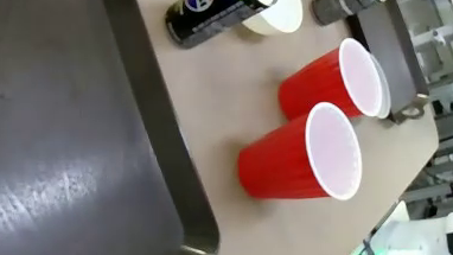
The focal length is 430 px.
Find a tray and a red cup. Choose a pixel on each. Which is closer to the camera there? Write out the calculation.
Tray: pixel (52, 199), depth ≈ 30.4 cm
Red cup: pixel (310, 158), depth ≈ 39.6 cm
Comparison: 30.4 < 39.6
Closer: tray
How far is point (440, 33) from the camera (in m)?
3.681
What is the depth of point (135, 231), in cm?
36.3
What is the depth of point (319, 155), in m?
0.443
